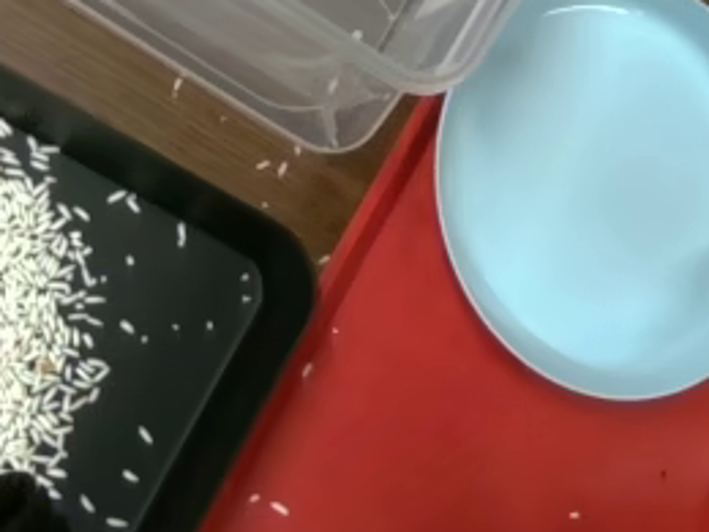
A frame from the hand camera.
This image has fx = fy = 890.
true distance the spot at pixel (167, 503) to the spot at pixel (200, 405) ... 34 mm
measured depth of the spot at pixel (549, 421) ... 371 mm
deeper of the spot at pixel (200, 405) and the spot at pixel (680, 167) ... the spot at pixel (680, 167)
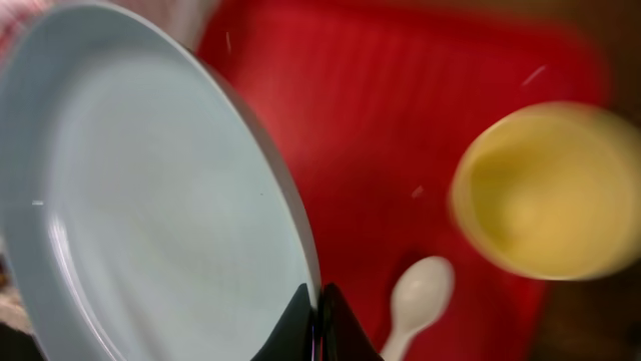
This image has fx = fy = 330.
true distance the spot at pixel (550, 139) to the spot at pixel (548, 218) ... 44 mm
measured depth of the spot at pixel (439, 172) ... 208 mm
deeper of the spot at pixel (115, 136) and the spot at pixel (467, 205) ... the spot at pixel (467, 205)
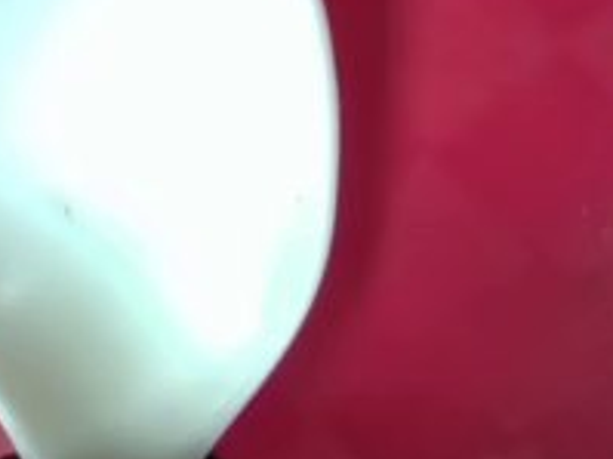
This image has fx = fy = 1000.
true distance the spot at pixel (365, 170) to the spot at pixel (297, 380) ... 21 mm
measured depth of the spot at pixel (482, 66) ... 79 mm
